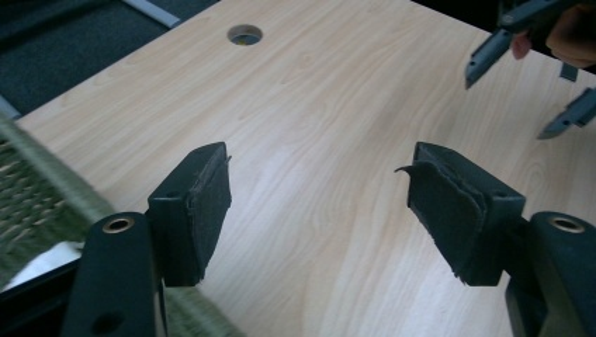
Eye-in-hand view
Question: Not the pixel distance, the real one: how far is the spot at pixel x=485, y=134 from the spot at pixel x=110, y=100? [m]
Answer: Roughly 0.440 m in a straight line.

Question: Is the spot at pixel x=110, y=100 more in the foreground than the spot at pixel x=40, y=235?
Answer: No

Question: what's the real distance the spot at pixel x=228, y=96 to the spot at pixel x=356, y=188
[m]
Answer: approx 0.186 m

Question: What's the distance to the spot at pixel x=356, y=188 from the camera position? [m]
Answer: I'd estimate 0.308 m.

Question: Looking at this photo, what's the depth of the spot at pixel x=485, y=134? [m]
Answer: 0.359 m or so.

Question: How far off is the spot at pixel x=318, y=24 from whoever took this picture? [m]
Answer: 0.457 m, roughly.

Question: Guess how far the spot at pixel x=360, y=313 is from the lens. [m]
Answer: The depth is 0.245 m.

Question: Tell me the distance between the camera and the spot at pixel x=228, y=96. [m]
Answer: Around 0.364 m.

